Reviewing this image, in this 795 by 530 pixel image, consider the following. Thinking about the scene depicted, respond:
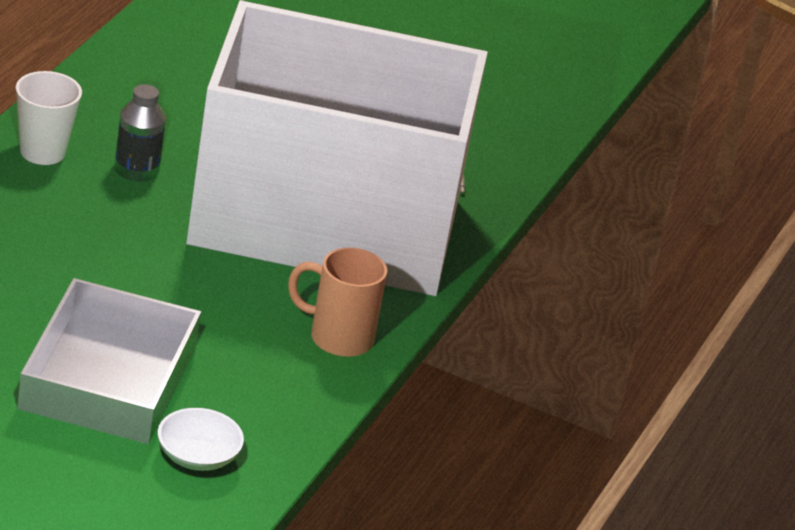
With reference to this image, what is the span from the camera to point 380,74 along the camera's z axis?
12.164 ft

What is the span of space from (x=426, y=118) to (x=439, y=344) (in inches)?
44.82

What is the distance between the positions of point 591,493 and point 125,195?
1.213 meters

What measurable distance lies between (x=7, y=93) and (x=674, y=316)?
120.0 cm

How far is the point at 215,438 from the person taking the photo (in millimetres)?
3368

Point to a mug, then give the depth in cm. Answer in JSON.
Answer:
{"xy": [344, 300], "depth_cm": 348.3}

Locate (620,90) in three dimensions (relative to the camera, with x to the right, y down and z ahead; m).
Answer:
(0.292, -0.228, 4.069)

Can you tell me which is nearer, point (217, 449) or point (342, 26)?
point (217, 449)

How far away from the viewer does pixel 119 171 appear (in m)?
3.744

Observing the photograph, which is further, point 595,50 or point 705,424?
point 595,50

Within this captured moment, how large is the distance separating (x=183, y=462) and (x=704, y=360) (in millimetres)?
568

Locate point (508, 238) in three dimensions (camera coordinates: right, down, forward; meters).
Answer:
(0.134, -0.032, 3.762)

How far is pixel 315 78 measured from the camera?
3.724 metres

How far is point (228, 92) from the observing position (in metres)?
3.527

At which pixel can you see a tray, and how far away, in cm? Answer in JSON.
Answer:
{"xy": [109, 361], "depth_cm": 345.3}

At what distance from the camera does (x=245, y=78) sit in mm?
3739

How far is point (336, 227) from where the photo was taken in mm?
3611

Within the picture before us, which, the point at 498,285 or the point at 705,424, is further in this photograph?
the point at 498,285

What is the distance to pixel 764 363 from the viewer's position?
12.078ft
